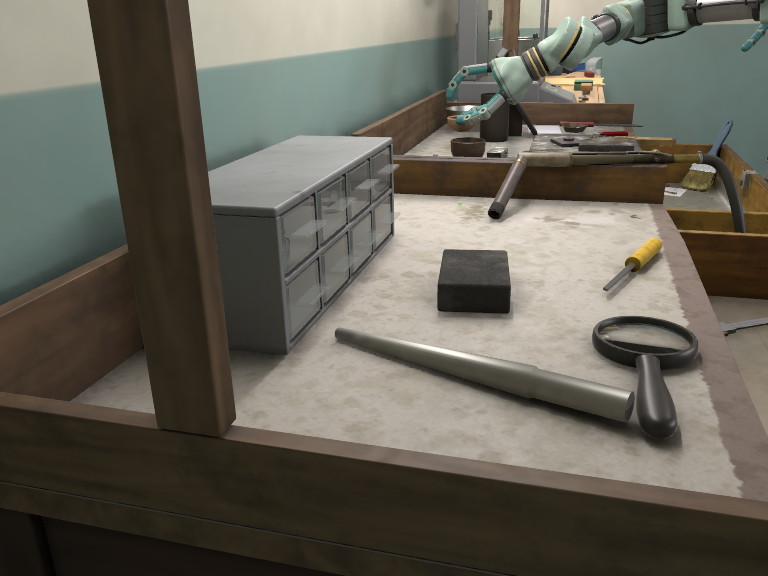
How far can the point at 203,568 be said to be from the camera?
0.43 meters

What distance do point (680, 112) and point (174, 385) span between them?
342.7cm

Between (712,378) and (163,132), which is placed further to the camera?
(712,378)

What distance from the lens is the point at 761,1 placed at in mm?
1256

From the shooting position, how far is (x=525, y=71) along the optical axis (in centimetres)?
129.9

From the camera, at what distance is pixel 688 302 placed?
67.9cm

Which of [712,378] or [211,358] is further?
[712,378]

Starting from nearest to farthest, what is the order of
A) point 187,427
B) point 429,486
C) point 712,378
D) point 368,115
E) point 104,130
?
point 429,486 < point 187,427 < point 712,378 < point 104,130 < point 368,115

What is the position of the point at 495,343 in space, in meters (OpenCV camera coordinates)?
(0.098, 0.049, 0.602)

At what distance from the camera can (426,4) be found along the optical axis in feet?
5.73

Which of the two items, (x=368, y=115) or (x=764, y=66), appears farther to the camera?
(x=764, y=66)

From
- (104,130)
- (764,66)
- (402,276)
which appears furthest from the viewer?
(764,66)

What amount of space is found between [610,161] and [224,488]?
83.3 centimetres

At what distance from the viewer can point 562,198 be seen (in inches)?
41.97

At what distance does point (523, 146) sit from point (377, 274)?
87.2 cm

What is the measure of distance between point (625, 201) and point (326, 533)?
82.5cm

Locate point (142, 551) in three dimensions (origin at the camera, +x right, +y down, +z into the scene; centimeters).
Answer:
(-15.5, 16.9, 43.8)

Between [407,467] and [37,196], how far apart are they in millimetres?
377

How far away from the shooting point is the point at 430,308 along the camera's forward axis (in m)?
0.68

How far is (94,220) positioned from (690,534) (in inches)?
20.36

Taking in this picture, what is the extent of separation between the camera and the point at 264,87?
90.0 centimetres

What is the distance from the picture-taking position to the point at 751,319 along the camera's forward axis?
3.077 feet

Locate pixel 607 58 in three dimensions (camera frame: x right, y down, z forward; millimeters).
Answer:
(1075, -1104, 3298)
